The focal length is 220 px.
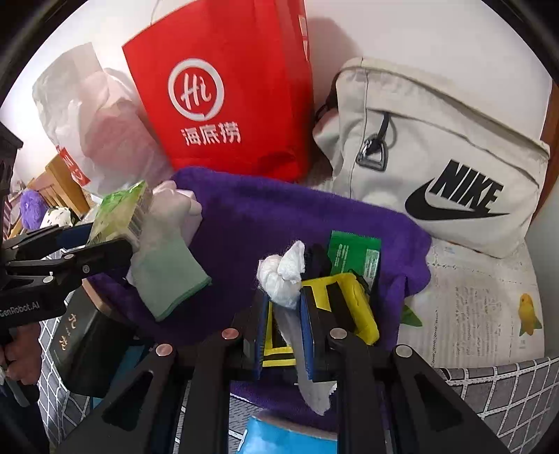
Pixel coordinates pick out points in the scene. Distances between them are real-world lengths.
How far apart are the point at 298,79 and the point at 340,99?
53 mm

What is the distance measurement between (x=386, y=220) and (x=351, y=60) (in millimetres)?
185

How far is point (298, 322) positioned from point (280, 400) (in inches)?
2.75

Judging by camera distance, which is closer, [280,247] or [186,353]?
[186,353]

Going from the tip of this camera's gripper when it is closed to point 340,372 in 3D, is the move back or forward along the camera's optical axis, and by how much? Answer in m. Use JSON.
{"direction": "back", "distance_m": 0.066}

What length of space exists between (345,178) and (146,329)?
10.34 inches

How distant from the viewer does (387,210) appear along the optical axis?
0.208m

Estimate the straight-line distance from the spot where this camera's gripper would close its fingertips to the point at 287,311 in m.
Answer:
0.015

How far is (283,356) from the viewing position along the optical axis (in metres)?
0.140

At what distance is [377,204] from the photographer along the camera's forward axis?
21.7 centimetres

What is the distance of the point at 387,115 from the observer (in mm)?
174

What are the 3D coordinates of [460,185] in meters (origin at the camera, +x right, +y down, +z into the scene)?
(0.180, -0.053, 0.160)

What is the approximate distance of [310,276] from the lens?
0.624 ft

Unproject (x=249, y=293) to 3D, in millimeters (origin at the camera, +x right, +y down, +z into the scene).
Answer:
(-33, 54, 203)

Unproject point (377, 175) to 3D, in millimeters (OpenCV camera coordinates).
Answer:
(96, -64, 201)

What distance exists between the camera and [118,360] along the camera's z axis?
156 millimetres

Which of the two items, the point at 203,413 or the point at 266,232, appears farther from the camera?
the point at 266,232

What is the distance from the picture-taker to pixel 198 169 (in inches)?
11.62

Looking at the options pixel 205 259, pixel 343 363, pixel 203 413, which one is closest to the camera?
pixel 203 413

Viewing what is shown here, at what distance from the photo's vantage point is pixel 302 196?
24.3cm

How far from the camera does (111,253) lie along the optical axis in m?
0.109

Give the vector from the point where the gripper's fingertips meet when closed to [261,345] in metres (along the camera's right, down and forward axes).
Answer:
(-0.010, 0.006, -0.052)

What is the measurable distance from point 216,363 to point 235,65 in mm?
246

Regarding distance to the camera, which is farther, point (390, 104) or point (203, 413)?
point (390, 104)

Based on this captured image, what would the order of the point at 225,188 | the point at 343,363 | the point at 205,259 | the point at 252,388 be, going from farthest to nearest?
the point at 225,188
the point at 205,259
the point at 252,388
the point at 343,363

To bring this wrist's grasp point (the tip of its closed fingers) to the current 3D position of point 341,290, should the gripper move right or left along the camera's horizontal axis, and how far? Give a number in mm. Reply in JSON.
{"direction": "right", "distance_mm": 46}

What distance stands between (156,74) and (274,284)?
0.293 m
